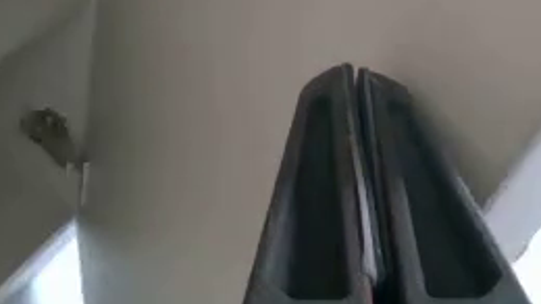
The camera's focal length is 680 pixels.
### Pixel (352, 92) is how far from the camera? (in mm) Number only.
110

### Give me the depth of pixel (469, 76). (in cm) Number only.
10.2

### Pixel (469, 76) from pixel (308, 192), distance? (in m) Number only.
0.032

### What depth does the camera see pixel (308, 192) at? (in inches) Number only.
3.6

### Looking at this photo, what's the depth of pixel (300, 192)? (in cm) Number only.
9.1

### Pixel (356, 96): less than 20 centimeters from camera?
yes

